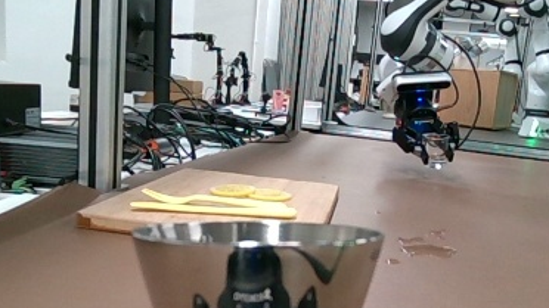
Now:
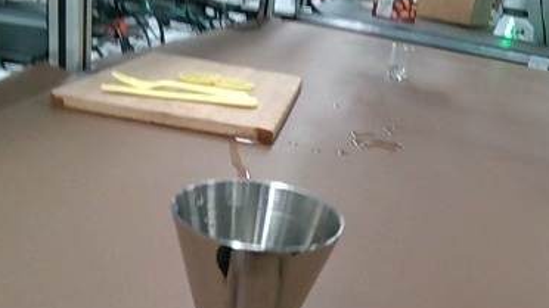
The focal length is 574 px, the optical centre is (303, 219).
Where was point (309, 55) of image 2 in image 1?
[341, 164]
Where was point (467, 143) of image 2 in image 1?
[523, 244]
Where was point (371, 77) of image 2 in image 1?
[406, 182]
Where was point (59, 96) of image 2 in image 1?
[87, 216]
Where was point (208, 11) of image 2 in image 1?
[238, 128]
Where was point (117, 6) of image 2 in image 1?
[149, 127]
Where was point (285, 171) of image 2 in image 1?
hidden
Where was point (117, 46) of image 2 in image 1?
[148, 165]
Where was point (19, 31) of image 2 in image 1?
[50, 154]
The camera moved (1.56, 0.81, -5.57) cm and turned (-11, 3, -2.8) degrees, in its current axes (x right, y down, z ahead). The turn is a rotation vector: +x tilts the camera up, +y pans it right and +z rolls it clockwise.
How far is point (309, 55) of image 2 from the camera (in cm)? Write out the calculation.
Match in image 1: (341, 164)
Lens distortion: small
Without the rotation = (341, 164) rotated by (11, -3, 2.8) degrees = (317, 51)
Parallax in x = 317 − 309 = 8 px, too small to triangulate
Estimated depth ≈ 123.3 cm
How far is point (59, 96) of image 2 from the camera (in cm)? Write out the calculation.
Match in image 1: (87, 216)
Lens distortion: small
Without the rotation = (87, 216) rotated by (11, -3, 2.8) degrees = (50, 91)
Parallax in x = 50 − 59 = -9 px, too small to triangulate
Estimated depth ≈ 59.4 cm
